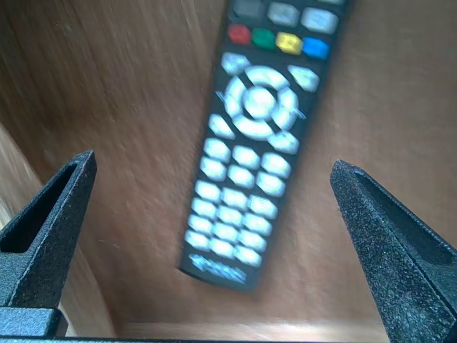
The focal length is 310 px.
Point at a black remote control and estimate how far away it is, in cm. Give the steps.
Position in the image: (252, 157)
Edges: (208, 118), (299, 148)
Size in the image = sqrt((299 - 208)**2 + (148 - 118)**2) = 96 px
True size ~ 4.5 cm
Distance from the camera = focal length * true size / size in the image = 310 * 4.5 / 96 = 14.5 cm
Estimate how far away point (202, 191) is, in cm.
16.6
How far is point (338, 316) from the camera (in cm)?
20.0
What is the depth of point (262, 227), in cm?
16.4
